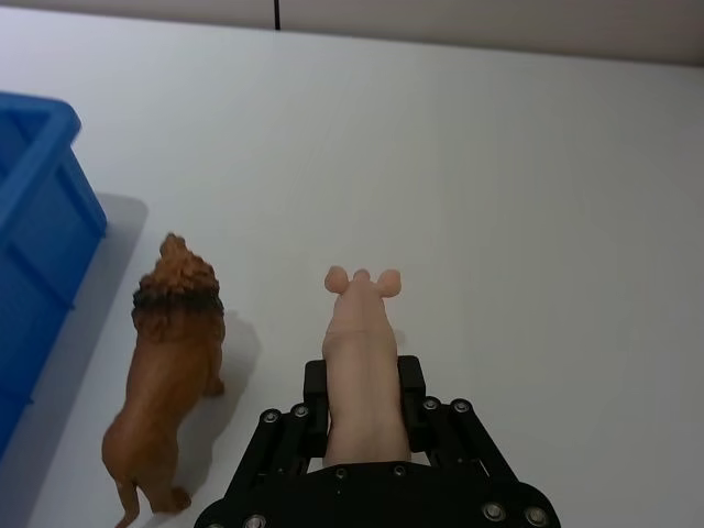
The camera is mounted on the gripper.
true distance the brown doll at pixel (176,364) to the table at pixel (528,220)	22.5 centimetres
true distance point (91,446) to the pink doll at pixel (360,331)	12.7 centimetres
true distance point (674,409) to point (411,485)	18.2 centimetres
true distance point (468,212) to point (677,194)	15.8 centimetres
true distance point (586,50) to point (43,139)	44.9 centimetres
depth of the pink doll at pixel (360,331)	16.4 centimetres
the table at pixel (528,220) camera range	27.8 centimetres
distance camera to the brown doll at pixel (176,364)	15.3 centimetres
